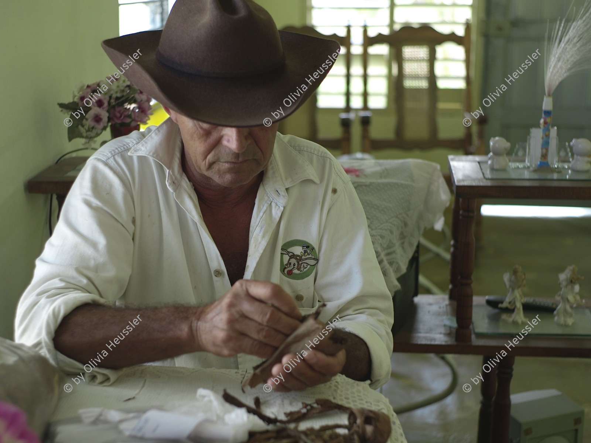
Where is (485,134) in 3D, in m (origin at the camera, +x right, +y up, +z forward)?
(1.40, 0.65, 4.89)

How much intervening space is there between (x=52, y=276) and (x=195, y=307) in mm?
283

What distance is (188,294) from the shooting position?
1.38m

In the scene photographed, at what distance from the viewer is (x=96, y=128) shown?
2111 millimetres

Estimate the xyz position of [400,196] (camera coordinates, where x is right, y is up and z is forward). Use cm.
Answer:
(38, 9, 239)

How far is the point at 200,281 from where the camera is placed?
4.60 feet

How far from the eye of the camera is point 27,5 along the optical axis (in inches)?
74.9

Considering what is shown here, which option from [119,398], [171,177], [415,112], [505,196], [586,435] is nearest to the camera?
[119,398]

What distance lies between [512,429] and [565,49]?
1277 millimetres

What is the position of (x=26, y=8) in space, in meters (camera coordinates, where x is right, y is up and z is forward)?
(-0.76, 0.60, 1.89)

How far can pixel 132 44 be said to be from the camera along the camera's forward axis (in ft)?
4.47

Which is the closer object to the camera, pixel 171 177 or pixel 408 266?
pixel 171 177

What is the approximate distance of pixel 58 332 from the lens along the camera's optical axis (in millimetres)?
1057

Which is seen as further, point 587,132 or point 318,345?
point 587,132

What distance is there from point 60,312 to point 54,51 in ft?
4.36

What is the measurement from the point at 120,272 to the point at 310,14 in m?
4.22

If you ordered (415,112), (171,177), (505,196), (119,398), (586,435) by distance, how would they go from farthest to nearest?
(415,112)
(586,435)
(505,196)
(171,177)
(119,398)

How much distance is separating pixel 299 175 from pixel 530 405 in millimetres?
1258

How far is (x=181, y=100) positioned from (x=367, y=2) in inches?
165

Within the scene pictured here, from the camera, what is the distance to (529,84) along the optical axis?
15.6ft

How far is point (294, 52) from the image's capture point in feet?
4.61

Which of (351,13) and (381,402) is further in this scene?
(351,13)

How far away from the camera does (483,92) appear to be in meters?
4.96
